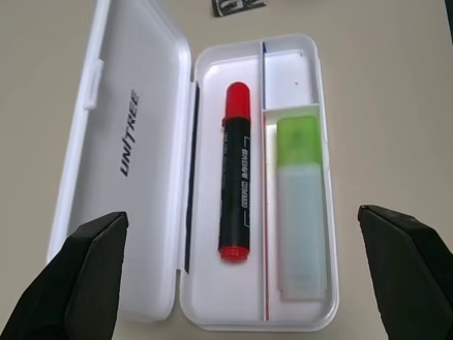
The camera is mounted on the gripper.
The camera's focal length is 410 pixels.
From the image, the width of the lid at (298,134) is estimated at 2.6 cm.
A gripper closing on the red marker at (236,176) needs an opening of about 1.7 cm.
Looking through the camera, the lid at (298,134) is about 25.3 cm away.
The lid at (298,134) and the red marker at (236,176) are 4.7 cm apart.
